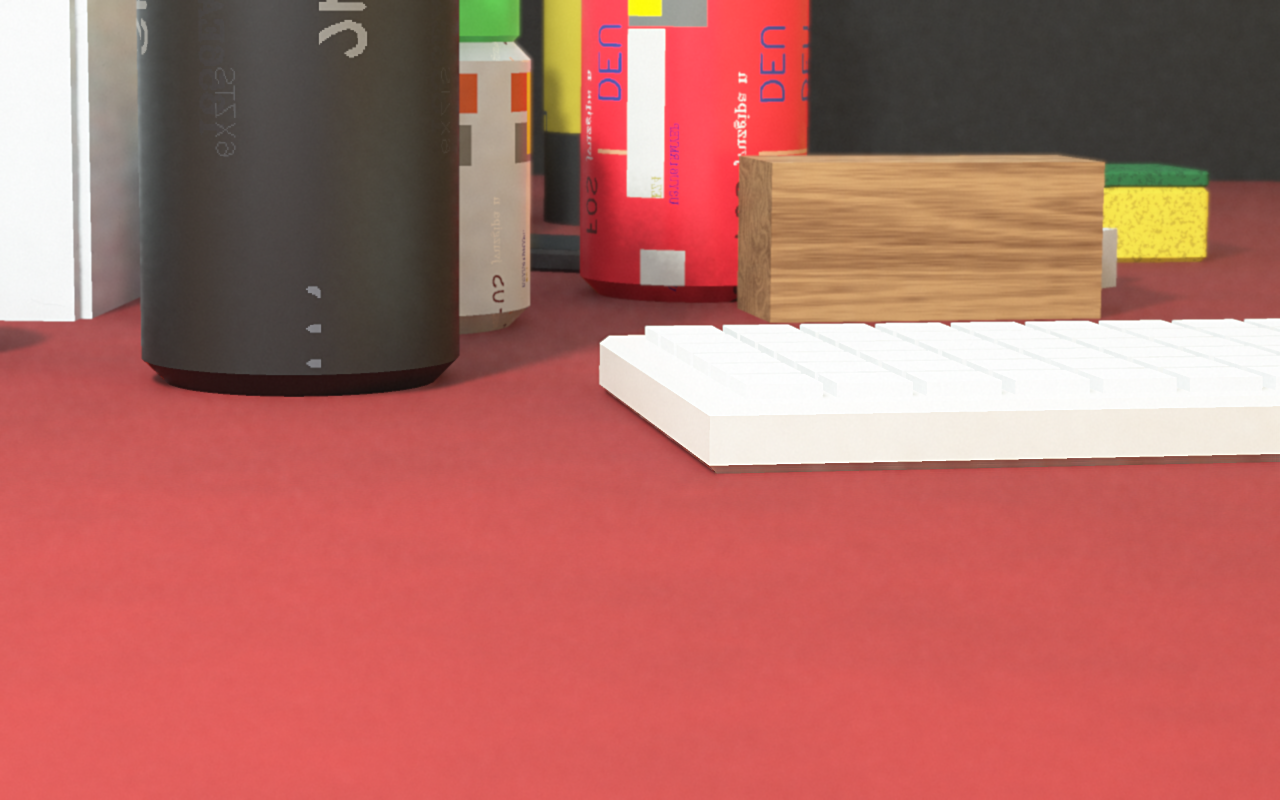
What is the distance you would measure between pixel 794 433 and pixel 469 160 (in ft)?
0.857

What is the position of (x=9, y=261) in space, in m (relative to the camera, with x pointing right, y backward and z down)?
(-0.186, -0.864, -0.041)

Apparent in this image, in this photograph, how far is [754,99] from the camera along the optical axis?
0.925 meters

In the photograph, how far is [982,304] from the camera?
0.888 metres

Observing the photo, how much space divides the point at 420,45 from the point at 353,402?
0.087 metres

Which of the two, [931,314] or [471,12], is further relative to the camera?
[931,314]

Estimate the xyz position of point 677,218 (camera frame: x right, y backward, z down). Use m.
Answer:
(0.012, -0.925, -0.057)

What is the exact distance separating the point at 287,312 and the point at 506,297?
0.158 metres

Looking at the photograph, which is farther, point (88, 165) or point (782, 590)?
point (88, 165)

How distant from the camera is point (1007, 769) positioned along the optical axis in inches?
14.16

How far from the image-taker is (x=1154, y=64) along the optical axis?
164.1cm

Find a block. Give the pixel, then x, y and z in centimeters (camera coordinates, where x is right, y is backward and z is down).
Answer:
[920, 237], at (8.4, -88.2, -4.9)

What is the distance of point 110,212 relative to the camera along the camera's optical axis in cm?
89.5

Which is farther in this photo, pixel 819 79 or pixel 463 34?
pixel 819 79

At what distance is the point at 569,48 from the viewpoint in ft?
4.126

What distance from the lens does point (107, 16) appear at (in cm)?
88.7

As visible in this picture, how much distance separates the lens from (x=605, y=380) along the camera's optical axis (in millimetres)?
704

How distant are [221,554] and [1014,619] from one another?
0.451 ft
